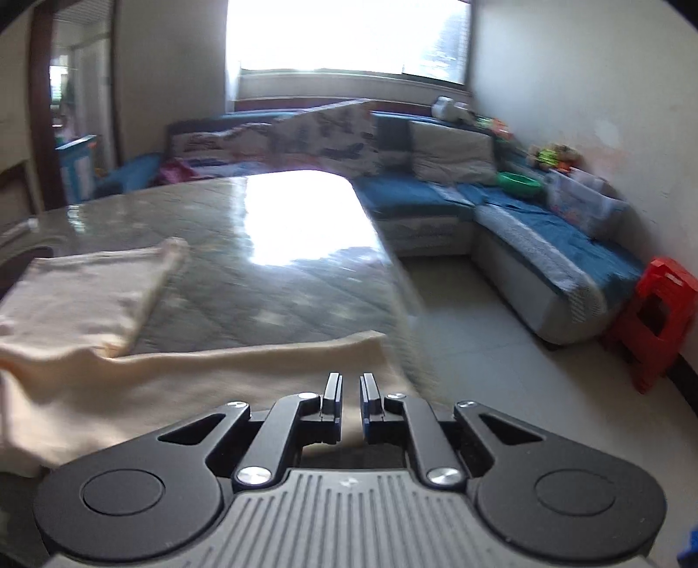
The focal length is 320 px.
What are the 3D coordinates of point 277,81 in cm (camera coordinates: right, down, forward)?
(-56.6, -175.2, 209.4)

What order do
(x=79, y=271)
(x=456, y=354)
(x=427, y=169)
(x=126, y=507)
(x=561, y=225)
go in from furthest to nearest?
(x=427, y=169)
(x=561, y=225)
(x=456, y=354)
(x=79, y=271)
(x=126, y=507)

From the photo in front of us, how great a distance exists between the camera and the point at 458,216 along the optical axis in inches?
59.64

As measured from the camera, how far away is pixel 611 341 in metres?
1.13

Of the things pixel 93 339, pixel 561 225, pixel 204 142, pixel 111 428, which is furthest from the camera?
pixel 204 142

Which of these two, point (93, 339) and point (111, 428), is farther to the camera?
point (93, 339)

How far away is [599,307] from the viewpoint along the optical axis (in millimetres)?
949

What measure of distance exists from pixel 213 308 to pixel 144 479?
0.769 feet

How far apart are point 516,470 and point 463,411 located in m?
0.04

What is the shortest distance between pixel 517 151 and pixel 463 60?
1.27 m

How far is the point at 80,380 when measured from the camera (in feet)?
0.57

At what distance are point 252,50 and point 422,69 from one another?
149.3 cm

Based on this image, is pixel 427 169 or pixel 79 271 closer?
pixel 79 271

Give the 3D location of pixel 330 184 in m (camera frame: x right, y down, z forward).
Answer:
(-0.032, -0.211, 0.556)

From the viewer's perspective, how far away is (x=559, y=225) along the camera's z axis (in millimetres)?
1351

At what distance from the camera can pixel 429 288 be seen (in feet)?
4.91

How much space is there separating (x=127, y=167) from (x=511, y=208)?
6.641 feet

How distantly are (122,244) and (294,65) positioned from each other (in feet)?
8.52

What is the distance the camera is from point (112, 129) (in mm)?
1509

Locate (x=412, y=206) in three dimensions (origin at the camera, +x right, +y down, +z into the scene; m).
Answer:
(0.297, -0.449, 1.456)

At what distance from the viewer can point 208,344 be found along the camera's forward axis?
231 millimetres

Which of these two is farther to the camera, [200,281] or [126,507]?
[200,281]

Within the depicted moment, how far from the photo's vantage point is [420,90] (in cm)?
234.1
